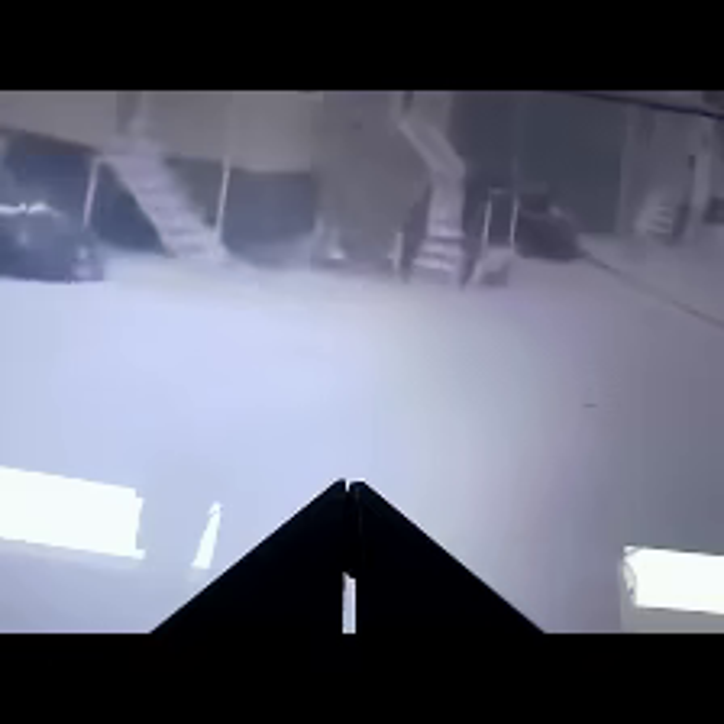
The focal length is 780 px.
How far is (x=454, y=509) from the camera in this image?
1.345 ft

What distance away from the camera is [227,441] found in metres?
0.400

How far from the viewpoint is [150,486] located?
1.309ft
